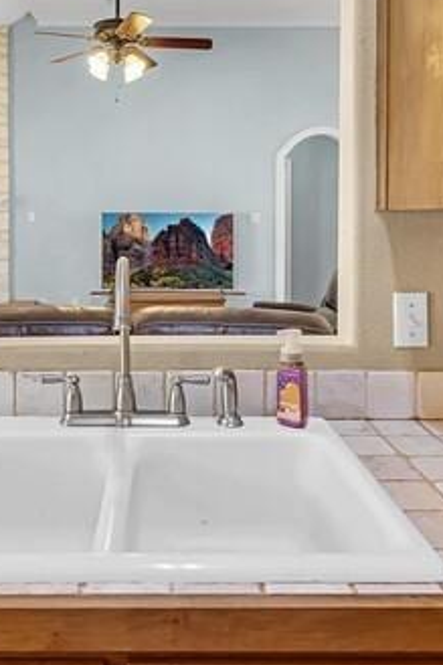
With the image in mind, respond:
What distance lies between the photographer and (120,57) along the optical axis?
185 inches

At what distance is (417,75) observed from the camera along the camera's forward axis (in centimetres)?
138

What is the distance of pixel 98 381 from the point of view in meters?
1.59

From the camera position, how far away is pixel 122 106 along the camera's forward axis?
279 inches

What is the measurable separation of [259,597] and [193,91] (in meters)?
6.62

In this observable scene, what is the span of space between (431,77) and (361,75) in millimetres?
290

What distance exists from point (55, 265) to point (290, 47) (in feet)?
9.31

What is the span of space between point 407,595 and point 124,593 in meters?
0.31

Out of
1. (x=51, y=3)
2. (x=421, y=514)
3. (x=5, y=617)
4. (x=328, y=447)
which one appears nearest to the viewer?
(x=5, y=617)

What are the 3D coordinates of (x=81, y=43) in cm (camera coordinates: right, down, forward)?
(-122, -253, 692)

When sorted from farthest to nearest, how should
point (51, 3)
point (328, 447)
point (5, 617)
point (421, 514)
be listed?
point (51, 3)
point (328, 447)
point (421, 514)
point (5, 617)

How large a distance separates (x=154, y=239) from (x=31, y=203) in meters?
1.13

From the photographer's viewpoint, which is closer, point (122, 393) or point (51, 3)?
point (122, 393)

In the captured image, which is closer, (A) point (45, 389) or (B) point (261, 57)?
(A) point (45, 389)

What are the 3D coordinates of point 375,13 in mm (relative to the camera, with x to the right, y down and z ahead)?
(292, -611, 1559)

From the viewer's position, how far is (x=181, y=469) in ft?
4.79

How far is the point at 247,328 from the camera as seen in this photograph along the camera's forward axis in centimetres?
288

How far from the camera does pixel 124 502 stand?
1.23 metres

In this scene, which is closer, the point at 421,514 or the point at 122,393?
the point at 421,514

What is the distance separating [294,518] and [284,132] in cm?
623

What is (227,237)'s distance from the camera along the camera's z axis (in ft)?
24.1

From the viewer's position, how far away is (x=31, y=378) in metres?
1.57

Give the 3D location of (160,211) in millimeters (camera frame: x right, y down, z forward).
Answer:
(-545, -1086, 7273)
